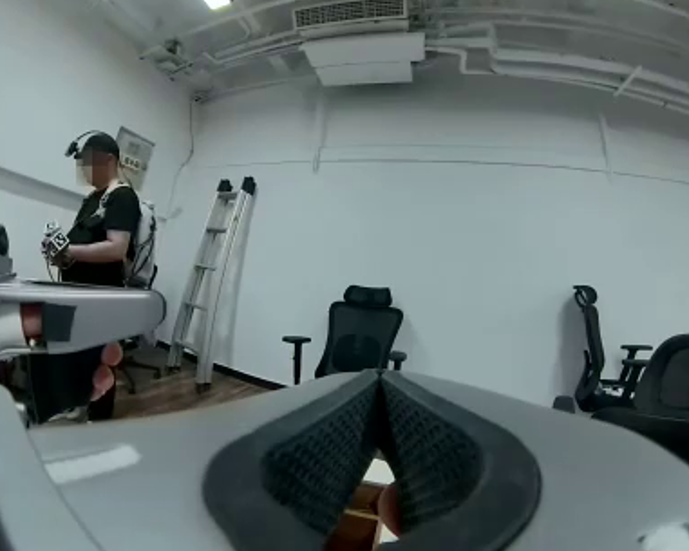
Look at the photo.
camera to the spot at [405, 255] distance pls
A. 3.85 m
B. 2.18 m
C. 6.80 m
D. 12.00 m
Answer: C.
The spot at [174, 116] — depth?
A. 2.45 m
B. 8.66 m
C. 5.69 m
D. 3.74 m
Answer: B.
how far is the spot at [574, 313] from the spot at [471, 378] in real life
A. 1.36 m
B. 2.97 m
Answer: B.
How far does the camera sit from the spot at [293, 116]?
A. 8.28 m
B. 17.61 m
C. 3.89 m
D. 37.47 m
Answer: A.
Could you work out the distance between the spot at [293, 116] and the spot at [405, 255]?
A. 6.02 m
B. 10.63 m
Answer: A.
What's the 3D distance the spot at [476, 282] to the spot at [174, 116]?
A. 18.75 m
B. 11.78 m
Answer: B.
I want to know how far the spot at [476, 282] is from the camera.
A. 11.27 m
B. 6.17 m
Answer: B.
